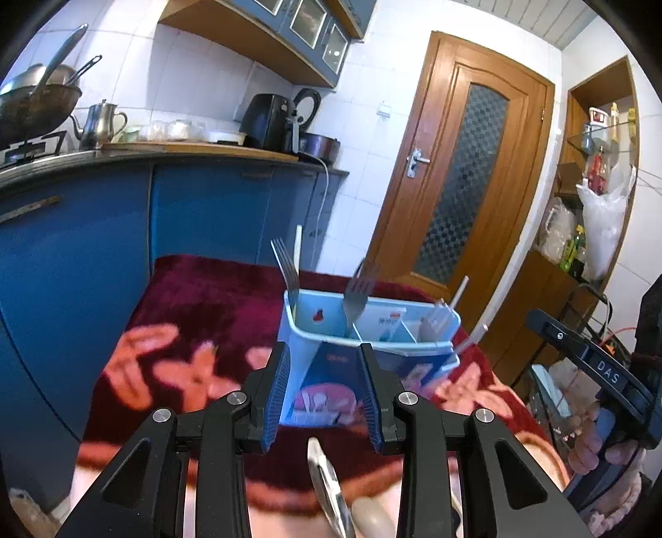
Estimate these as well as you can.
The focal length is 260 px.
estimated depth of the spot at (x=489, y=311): 1381 millimetres
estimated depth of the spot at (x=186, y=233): 553 millimetres
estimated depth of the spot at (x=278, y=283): 448 millimetres
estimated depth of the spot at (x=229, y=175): 607 millimetres
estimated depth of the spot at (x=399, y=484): 175 millimetres
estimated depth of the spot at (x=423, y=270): 1501 millimetres
